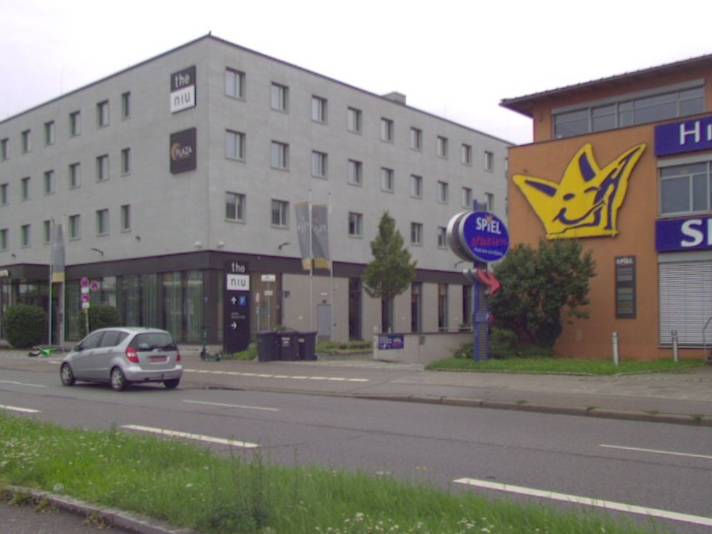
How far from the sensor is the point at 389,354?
92.6ft

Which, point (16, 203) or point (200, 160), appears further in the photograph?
point (16, 203)

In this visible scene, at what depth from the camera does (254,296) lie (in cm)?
3069

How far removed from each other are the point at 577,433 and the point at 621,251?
17.2 metres

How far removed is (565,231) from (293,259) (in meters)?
17.3

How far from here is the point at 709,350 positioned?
2444cm

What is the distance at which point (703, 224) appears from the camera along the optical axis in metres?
24.7

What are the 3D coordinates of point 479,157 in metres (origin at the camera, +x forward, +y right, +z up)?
(57.21, 9.22, 8.00)

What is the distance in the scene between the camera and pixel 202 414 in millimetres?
12714

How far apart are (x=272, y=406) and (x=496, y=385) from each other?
5532mm

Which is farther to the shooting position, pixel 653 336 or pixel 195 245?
pixel 195 245

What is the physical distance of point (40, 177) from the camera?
47893mm

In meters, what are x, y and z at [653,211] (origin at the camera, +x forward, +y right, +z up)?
(25.86, 9.98, 1.79)

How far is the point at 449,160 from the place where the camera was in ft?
177

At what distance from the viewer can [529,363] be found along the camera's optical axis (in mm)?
20630

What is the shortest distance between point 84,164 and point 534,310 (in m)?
30.7

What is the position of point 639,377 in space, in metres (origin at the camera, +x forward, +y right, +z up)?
(17.48, 6.51, -2.49)

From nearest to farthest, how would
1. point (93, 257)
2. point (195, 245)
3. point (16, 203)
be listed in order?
1. point (195, 245)
2. point (93, 257)
3. point (16, 203)

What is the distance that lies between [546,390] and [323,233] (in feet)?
63.5

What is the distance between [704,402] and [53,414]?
1144 centimetres

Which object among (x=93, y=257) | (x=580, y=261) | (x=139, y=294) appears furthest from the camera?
(x=93, y=257)

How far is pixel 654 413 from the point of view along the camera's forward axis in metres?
12.6

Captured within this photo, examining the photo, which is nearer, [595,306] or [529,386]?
[529,386]
